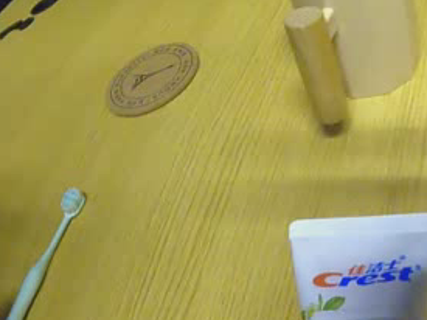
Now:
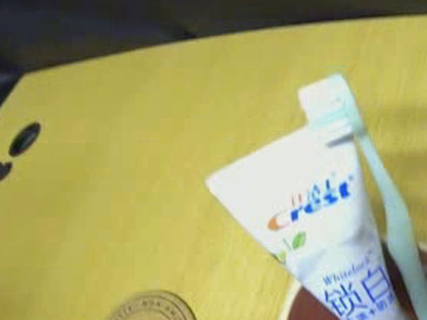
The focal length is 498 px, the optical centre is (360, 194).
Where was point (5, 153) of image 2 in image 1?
[27, 13]
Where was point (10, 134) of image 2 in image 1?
[32, 2]
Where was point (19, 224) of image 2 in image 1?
[39, 53]
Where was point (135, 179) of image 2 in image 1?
[148, 5]
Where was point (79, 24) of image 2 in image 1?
out of view
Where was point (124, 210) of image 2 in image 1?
[139, 22]
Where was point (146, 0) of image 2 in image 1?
out of view
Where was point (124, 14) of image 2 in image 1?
out of view
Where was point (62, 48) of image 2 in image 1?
out of view
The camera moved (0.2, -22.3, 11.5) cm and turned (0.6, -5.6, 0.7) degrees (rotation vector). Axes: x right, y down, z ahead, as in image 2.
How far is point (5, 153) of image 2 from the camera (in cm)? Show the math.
Match in image 1: (27, 13)
Lens distortion: too large to triangulate
Depth by eye ≈ 51.4 cm
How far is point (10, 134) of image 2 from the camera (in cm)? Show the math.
Match in image 1: (32, 2)
Lens distortion: too large to triangulate
Depth by eye ≈ 53.9 cm
